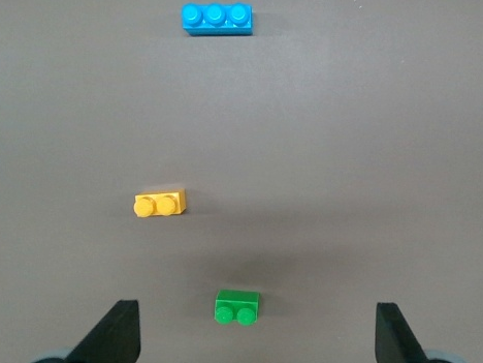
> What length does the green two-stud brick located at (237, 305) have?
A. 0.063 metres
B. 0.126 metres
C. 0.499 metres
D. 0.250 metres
A. 0.063 metres
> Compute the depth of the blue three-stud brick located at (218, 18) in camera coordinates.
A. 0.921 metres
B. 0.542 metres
B. 0.542 metres
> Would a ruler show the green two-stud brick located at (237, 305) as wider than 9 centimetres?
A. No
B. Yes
A. No
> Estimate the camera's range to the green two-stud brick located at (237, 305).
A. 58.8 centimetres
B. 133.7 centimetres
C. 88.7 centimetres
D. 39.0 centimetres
A. 58.8 centimetres
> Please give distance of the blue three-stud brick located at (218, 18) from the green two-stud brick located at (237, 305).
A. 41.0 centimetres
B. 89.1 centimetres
A. 41.0 centimetres
